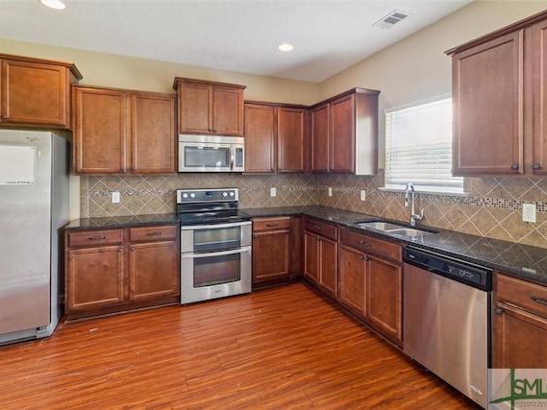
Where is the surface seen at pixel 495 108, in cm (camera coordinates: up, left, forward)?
(64, -148, 198)

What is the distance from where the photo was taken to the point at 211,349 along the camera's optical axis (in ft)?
8.35

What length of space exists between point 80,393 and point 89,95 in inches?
109

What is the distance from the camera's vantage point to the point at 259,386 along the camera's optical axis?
209 cm

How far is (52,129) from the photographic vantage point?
3195 mm

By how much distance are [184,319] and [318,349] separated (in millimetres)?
1419

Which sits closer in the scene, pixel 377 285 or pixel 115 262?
pixel 377 285

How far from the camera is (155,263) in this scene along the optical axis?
3303mm

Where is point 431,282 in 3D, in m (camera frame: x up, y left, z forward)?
(-0.54, -1.10, 2.09)

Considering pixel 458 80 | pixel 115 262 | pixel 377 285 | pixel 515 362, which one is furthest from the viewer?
pixel 115 262

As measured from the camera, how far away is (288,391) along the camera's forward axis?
204 cm

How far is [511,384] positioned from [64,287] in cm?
367

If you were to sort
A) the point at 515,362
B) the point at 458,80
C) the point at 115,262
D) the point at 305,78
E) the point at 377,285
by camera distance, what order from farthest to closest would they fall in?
the point at 305,78 → the point at 115,262 → the point at 377,285 → the point at 458,80 → the point at 515,362

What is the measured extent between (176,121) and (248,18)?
144 centimetres

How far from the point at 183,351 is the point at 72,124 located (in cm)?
254

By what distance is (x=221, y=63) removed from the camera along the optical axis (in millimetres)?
3900

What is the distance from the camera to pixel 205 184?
4076 mm

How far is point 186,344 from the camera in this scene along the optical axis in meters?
2.63

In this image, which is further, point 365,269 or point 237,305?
point 237,305

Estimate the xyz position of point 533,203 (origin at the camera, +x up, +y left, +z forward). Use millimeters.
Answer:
(14, -1831, 2094)

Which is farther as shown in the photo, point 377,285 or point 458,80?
point 377,285

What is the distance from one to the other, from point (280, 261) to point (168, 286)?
4.52 feet

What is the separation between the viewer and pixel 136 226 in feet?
10.5
